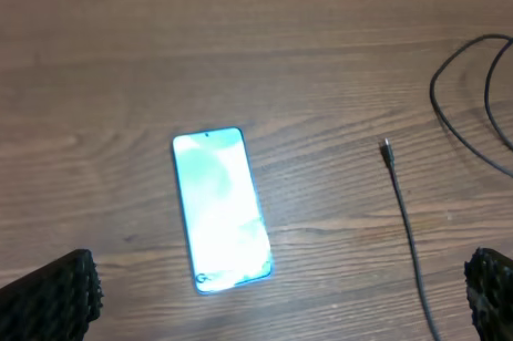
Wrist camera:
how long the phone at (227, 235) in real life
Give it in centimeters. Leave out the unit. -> 15.5
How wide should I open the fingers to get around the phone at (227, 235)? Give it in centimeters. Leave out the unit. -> 7.4
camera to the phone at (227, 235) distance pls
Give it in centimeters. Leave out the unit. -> 35.0
